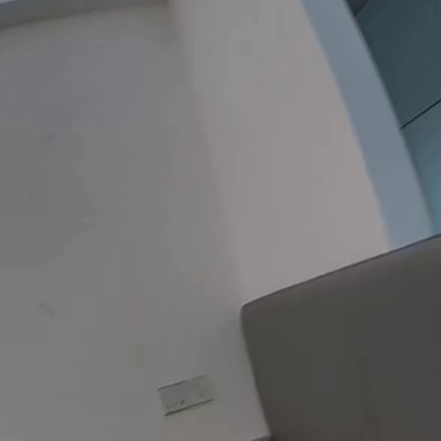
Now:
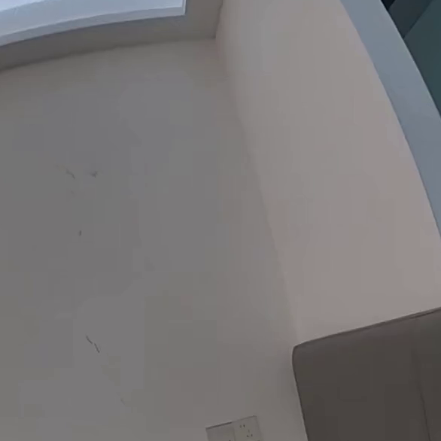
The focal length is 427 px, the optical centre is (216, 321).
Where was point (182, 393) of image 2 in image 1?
[134, 354]
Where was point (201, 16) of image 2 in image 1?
out of view
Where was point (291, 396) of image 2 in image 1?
[241, 355]
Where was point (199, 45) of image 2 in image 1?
[151, 11]
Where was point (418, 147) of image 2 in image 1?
[355, 107]
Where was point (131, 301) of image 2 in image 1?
[81, 265]
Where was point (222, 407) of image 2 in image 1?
[173, 367]
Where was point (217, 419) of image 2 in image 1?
[168, 379]
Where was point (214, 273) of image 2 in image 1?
[163, 236]
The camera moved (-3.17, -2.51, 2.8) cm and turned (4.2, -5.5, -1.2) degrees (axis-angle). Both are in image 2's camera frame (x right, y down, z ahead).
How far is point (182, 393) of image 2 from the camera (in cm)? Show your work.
In image 1: (134, 354)
Lens distortion: small
Without the rotation = (134, 354) rotated by (-4.2, 5.5, 1.2) degrees = (174, 384)
Shift in y = 384 - 393 = -9 px, too small to triangulate
Estimated depth ~ 138.5 cm
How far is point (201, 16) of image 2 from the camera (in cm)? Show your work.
In image 1: out of view, so can't triangulate
Estimated depth ~ 146.7 cm
